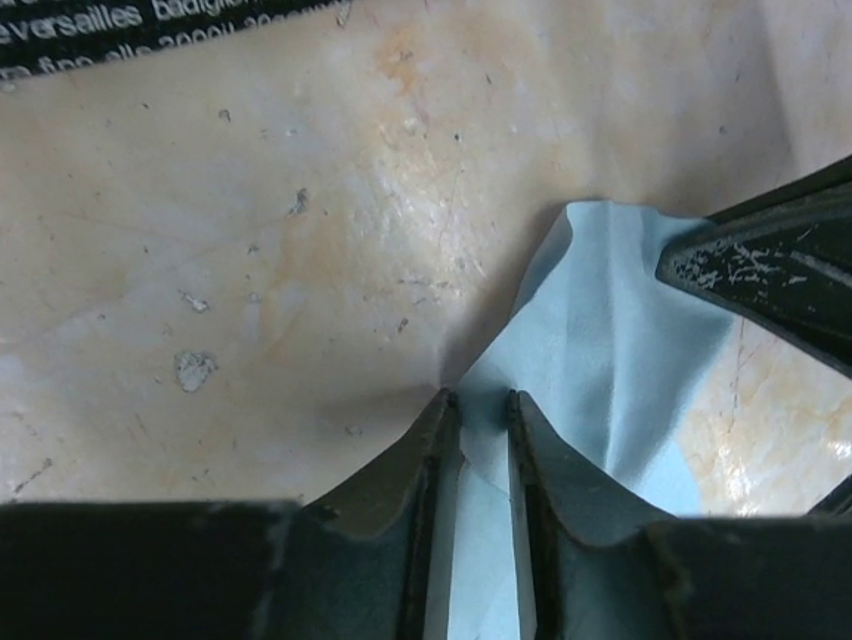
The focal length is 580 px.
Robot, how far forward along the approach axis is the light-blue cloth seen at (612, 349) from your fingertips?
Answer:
2.6 cm more.
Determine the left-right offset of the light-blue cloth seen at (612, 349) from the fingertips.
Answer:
Approximately 3.8 cm right.
